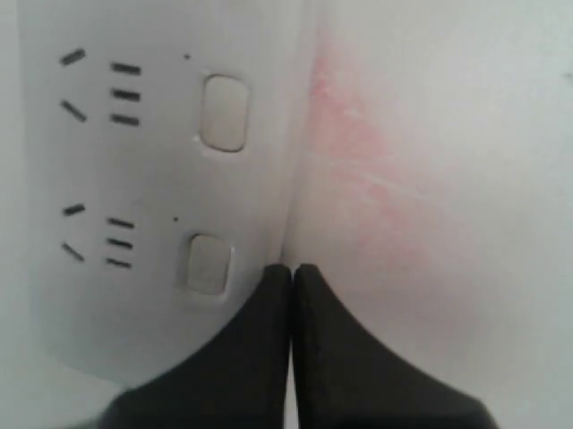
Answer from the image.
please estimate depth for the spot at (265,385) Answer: About 6.1 cm.
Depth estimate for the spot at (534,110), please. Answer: About 12.2 cm.
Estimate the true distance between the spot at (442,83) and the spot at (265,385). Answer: About 9.7 cm.
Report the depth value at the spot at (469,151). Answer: About 12.8 cm.
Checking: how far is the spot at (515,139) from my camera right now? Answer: About 12.5 cm.
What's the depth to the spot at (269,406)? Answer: About 5.4 cm.
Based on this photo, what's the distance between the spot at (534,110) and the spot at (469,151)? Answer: About 1.9 cm.
